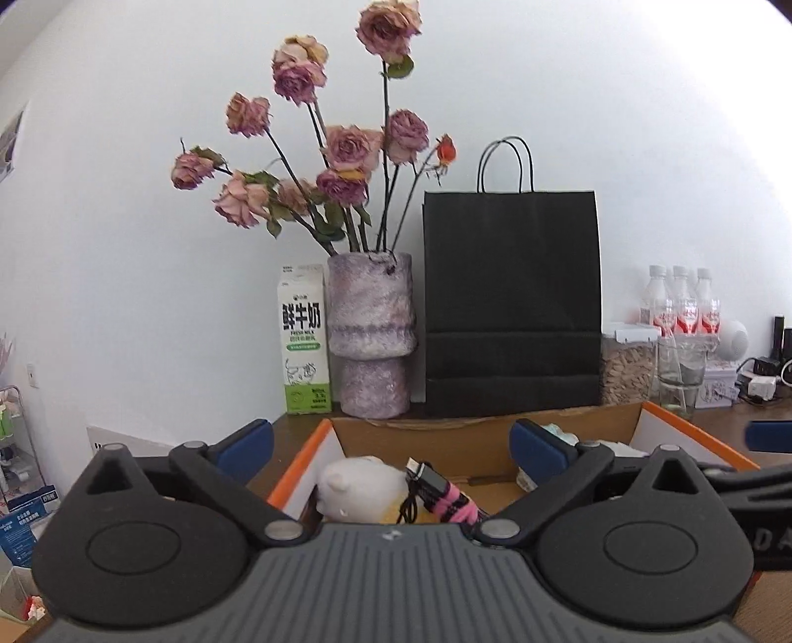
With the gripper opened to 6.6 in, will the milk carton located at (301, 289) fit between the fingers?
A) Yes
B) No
A)
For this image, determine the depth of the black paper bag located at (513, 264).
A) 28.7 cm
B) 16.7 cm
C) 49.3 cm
C)
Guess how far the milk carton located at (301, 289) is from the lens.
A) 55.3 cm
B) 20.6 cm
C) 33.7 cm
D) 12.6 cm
A)
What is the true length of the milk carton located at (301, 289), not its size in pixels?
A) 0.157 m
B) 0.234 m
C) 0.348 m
B)
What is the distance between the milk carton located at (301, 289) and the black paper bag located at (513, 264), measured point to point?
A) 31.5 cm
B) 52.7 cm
A)
